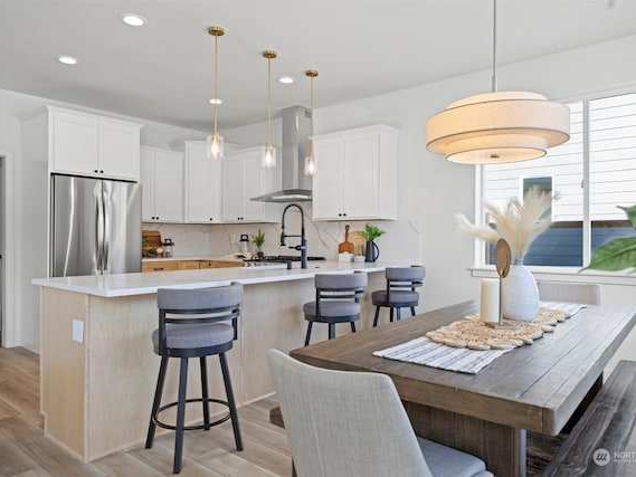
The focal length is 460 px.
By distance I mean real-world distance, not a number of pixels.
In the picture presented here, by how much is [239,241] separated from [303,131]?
77.8 inches

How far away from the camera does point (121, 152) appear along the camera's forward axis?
5030 millimetres

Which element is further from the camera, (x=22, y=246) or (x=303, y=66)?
(x=22, y=246)

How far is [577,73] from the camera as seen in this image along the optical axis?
374cm

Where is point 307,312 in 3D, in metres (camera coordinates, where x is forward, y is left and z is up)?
(3.35, 0.07, -0.54)

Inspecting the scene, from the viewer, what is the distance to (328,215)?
509 centimetres

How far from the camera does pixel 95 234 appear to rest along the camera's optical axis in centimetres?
466

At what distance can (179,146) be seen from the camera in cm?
640

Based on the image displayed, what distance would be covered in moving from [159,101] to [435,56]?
10.1ft

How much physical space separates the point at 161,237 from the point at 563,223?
16.0ft

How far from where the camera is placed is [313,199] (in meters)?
5.20

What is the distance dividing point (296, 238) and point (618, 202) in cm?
338

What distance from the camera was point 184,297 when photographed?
2.26 meters

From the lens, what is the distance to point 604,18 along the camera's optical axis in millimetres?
3202

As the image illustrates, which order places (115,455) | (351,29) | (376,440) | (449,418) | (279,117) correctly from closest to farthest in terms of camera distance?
(376,440) < (449,418) < (115,455) < (351,29) < (279,117)

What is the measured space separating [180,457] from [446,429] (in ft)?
4.74

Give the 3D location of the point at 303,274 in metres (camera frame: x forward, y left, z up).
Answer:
(3.34, 0.11, -0.26)

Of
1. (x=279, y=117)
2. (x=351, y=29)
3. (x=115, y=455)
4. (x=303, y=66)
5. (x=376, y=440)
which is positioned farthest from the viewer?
(x=279, y=117)

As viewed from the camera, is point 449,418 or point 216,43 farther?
point 216,43

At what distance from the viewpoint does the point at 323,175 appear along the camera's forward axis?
5.11 meters

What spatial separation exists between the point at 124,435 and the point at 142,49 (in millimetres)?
2934

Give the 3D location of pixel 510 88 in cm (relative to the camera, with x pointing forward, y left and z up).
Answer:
(412, -174, 136)
